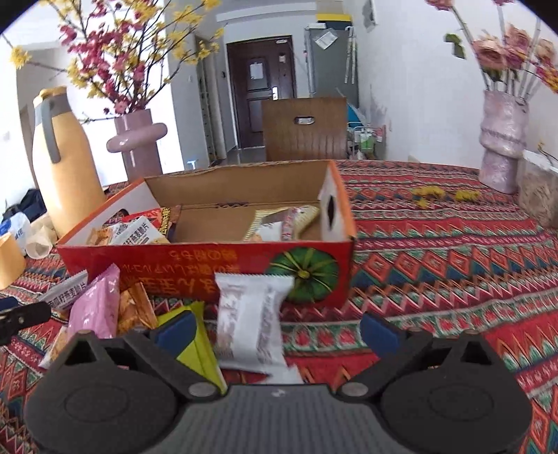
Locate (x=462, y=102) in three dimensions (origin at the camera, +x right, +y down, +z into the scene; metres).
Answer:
(0.704, -0.574, 0.688)

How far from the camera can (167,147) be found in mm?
2532

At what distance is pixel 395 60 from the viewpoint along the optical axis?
122.8 centimetres

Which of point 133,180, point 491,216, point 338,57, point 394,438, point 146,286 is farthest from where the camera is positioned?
point 338,57

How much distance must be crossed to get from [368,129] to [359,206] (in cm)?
170.6

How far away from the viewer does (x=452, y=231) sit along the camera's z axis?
30.5cm

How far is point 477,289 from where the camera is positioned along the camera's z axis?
0.209m

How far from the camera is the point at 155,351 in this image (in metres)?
0.071

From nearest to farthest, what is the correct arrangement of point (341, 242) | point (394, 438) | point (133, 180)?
point (394, 438) → point (341, 242) → point (133, 180)

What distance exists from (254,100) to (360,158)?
3194 mm

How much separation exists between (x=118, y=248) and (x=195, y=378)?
0.627 ft

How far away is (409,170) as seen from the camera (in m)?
0.543

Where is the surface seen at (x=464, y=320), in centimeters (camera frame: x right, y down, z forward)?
(16.4, 6.1, 18.3)

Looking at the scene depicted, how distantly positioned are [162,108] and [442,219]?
2893 millimetres

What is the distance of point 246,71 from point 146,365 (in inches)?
193.64

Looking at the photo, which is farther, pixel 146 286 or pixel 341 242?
pixel 146 286

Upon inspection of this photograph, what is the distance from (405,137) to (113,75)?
1.544 m

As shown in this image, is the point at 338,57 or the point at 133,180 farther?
the point at 338,57

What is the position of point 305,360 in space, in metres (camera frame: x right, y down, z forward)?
(0.019, 0.080, 0.178)

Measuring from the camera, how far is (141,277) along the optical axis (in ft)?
0.723

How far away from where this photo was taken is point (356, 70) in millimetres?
2308

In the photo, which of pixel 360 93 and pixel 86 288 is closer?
pixel 86 288

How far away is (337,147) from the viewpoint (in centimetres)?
110.3
